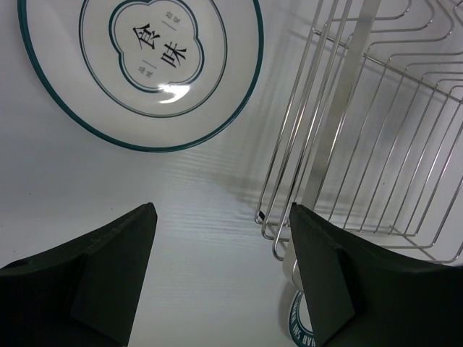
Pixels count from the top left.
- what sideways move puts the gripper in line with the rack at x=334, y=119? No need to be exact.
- right: 8 cm
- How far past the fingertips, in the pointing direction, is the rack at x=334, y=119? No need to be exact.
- about 7 cm
